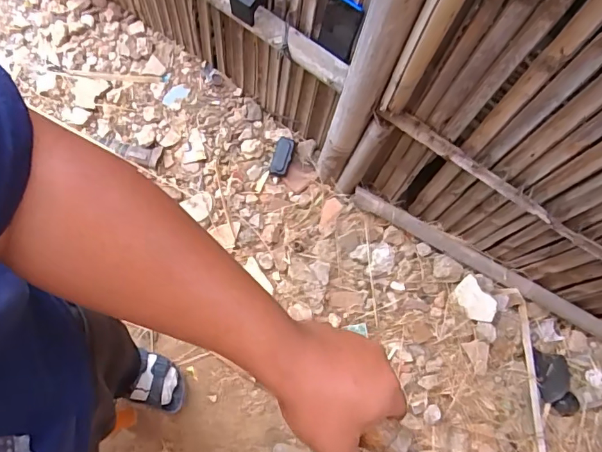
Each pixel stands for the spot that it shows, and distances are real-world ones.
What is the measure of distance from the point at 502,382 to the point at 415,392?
0.24 m

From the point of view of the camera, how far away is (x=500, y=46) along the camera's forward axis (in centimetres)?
74.7

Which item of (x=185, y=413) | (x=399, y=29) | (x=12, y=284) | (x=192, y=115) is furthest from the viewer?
(x=192, y=115)

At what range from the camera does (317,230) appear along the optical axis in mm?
1282

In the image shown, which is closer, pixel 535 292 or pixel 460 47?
pixel 460 47

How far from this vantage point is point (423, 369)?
1.23m

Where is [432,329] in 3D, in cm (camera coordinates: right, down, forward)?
(33.9, 26.5, 125.7)

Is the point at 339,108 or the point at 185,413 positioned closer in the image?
the point at 339,108

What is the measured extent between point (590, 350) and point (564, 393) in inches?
6.12

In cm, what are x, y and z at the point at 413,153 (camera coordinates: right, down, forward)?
(25.7, -17.0, 108.4)

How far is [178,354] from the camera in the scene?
1193mm

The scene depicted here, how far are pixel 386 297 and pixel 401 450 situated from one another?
921 millimetres

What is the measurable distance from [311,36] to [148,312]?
2.705ft

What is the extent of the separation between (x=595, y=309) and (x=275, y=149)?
3.107 feet

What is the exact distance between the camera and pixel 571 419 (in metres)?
1.27

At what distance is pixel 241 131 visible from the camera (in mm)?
1311

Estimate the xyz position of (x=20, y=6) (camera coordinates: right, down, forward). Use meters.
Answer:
(-0.924, -0.723, 1.432)

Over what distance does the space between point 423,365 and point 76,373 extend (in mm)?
982

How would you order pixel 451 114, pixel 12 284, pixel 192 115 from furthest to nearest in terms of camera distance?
pixel 192 115, pixel 451 114, pixel 12 284

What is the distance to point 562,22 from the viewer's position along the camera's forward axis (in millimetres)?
665

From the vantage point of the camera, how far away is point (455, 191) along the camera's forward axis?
113.1 cm

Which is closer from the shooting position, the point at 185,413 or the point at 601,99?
the point at 601,99

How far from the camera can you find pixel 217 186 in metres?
1.28
